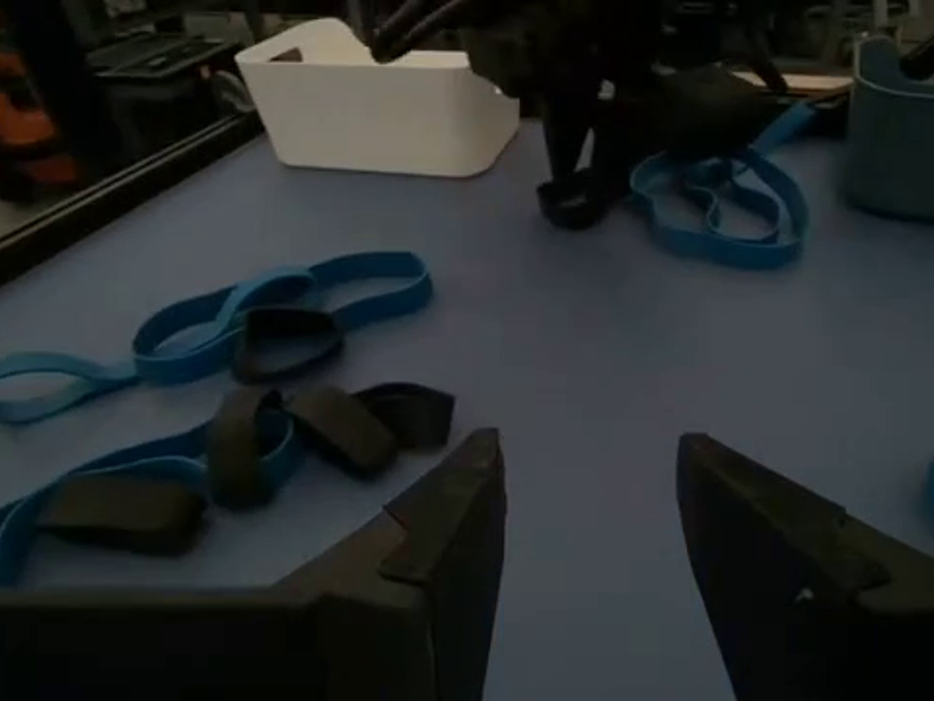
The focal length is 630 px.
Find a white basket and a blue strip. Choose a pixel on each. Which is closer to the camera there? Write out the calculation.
White basket: pixel (407, 115), depth ≈ 43.8 cm
Blue strip: pixel (181, 349), depth ≈ 30.9 cm
Compare the depths: 30.9 < 43.8
Answer: blue strip
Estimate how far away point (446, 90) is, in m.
0.418
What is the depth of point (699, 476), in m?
0.094
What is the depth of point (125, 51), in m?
2.146
